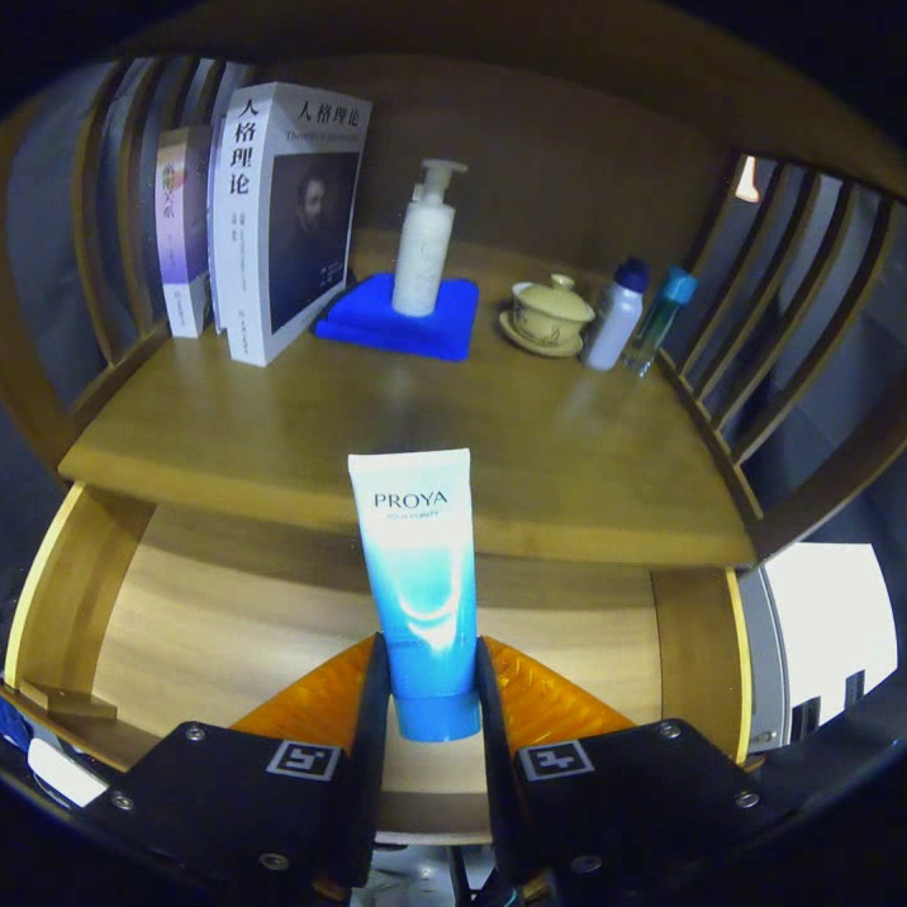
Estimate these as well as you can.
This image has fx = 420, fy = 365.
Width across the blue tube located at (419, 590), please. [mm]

32 millimetres

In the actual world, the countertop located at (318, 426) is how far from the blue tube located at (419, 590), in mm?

187 millimetres

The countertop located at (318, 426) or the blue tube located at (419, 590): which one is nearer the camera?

the blue tube

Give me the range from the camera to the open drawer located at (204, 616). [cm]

27.2 centimetres

